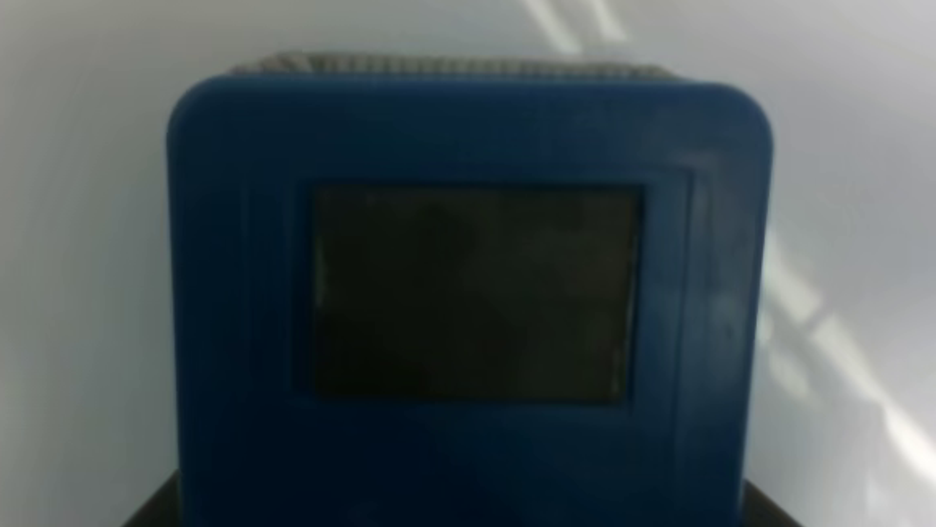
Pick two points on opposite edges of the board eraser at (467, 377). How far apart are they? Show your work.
Actual size ≈ 5.4 cm
Edge pixels: (178, 377), (749, 377)
Size in the image = 749 - 178 = 571 px
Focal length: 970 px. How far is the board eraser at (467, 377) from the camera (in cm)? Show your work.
Distance = focal length * actual size / size in the image = 970 * 5.4 / 571 = 9.2 cm
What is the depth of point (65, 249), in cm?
12.8
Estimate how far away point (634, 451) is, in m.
0.09
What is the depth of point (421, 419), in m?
0.09
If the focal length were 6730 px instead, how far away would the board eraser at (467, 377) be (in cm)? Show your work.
Distance = focal length * actual size / size in the image = 6730 * 5.4 / 571 = 63.6 cm
